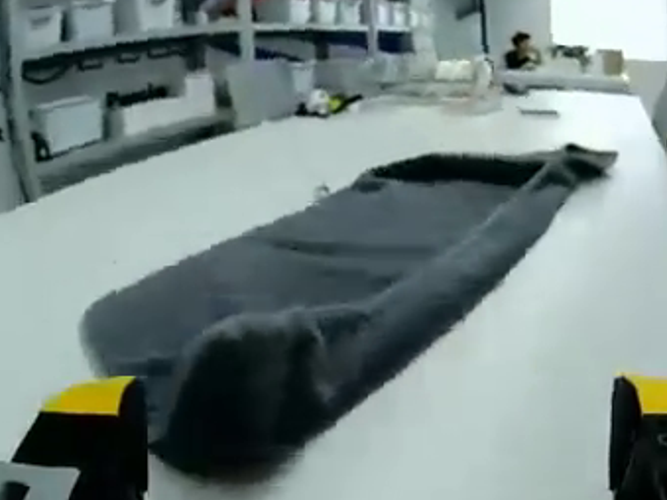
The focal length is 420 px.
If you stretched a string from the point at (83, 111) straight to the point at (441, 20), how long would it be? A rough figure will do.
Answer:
505 centimeters.
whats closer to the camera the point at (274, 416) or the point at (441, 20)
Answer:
The point at (274, 416).
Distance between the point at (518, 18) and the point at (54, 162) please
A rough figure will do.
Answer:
618 centimeters.
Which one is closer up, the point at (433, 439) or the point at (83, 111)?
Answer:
The point at (433, 439).
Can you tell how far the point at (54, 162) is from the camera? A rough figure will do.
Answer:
176 centimeters.
